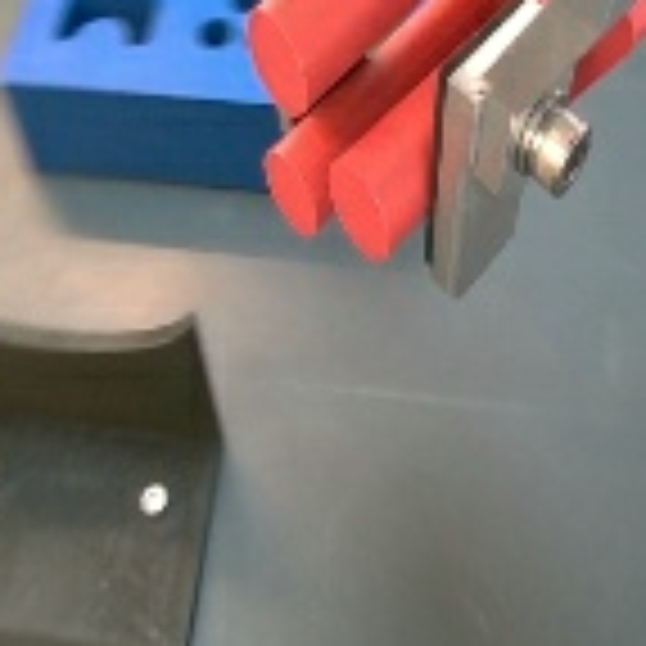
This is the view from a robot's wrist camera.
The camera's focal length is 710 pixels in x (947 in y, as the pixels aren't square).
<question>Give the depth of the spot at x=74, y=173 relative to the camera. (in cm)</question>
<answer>Roughly 39.9 centimeters from the viewpoint.</answer>
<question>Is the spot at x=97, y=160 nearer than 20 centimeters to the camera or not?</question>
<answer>no</answer>
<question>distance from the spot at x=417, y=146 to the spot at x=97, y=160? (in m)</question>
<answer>Somewhere around 0.306 meters.</answer>
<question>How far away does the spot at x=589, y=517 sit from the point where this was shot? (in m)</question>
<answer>It's roughly 0.303 meters from the lens.</answer>
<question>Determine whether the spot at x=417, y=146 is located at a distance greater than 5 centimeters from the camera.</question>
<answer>yes</answer>
